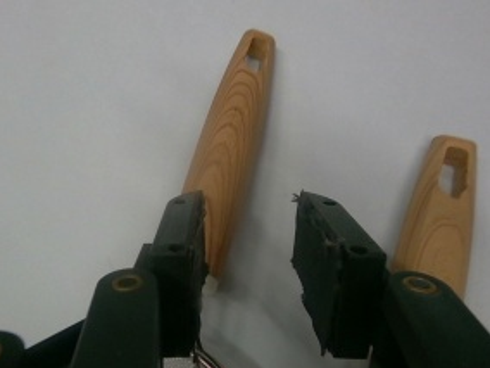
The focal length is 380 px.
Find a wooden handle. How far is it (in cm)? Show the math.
Location: (225, 154)
Edge pixels: (200, 142), (254, 158)
Span in pixels = √((254 − 200)² + (158 − 142)²) = 56 px
Real span ≈ 2.2 cm
Depth = focal length × real span ÷ span in pixels = 380 × 2.2 ÷ 56 = 14.9 cm
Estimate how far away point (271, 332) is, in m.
0.14
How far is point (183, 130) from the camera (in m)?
0.17
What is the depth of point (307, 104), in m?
0.17
